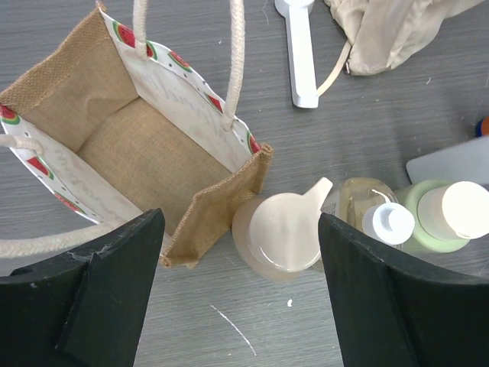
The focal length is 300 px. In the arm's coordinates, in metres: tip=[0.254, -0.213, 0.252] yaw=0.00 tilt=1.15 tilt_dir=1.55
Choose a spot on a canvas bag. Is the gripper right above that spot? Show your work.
Canvas bag: at (114, 122)
Where the gripper would land: (231, 247)
Offset right in the picture: about -0.161 m
Offset up in the picture: about 0.163 m
Picture right, in the arm's axes = (cos(yaw), sin(yaw)) = (cos(0.00), sin(0.00)) = (1.000, 0.000)
Picture up, in the arm's axes = (-sin(yaw), cos(yaw)) = (0.000, 1.000)
Move = offset right * picture right + offset up * picture up = -0.161 * (1.000, 0.000) + 0.163 * (0.000, 1.000) = (-0.161, 0.163) m
New position = tip + move = (0.254, -0.213) + (-0.161, 0.163) = (0.093, -0.050) m
Distance to move = sqrt((-0.161)^2 + 0.163^2) = 0.229 m
Lined up (within 0.02 m)? 0.229 >= 0.02, so no
